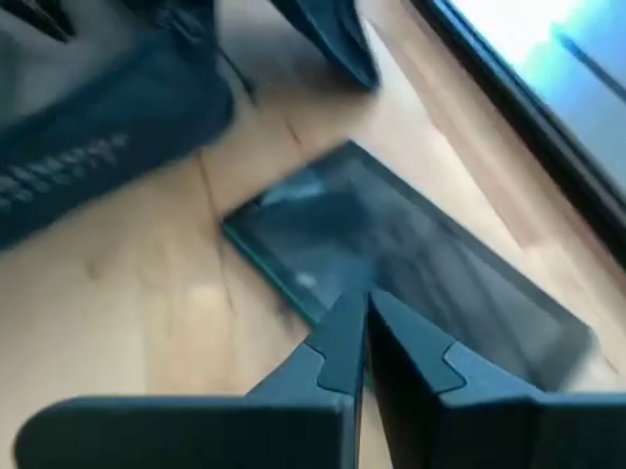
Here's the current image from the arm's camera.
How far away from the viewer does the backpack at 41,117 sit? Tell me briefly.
Around 0.190 metres.
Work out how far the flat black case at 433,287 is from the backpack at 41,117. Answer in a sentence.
It comes to 0.207 metres.
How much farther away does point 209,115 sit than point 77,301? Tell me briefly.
Estimated 0.047 metres.
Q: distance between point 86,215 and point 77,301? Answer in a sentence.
They're about 0.054 metres apart.
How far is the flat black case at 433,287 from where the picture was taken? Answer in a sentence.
It's 0.229 metres away.
